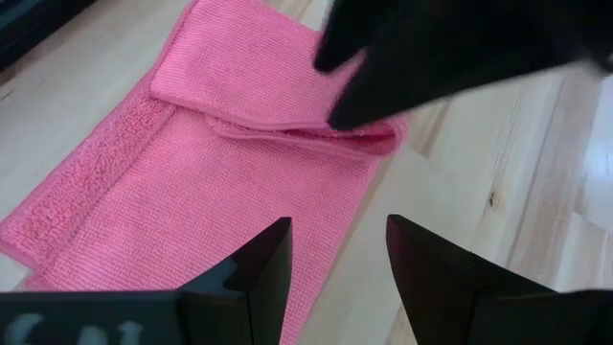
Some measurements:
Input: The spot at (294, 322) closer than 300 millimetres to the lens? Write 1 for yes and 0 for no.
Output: 1
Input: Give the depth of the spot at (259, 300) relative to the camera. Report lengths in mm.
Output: 63
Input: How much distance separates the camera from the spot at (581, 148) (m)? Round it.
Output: 0.24
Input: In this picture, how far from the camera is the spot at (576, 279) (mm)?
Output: 203
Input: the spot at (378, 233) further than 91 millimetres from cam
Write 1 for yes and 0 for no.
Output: 1
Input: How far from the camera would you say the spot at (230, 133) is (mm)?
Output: 188
